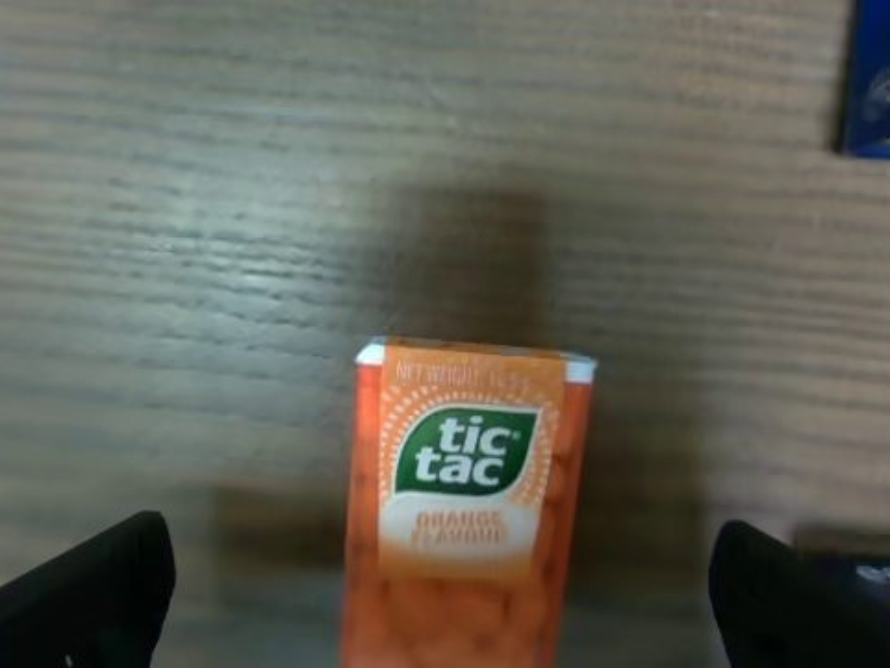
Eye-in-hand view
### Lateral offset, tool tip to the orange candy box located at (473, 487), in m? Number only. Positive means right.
+0.006

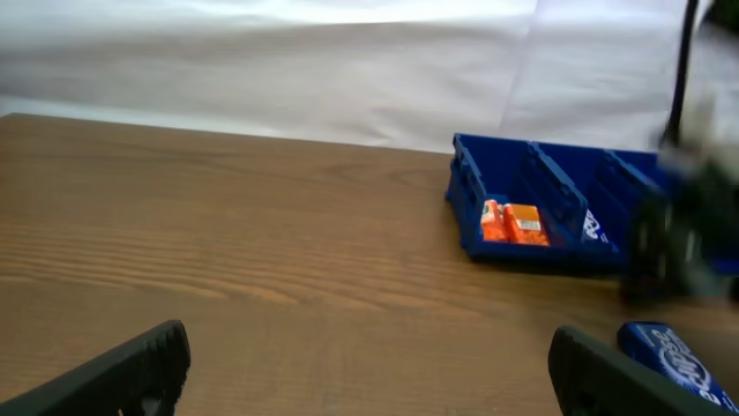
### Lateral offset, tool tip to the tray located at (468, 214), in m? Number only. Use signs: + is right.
+0.092

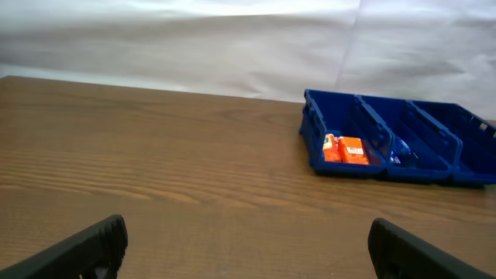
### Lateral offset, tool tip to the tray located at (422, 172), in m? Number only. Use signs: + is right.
+0.248

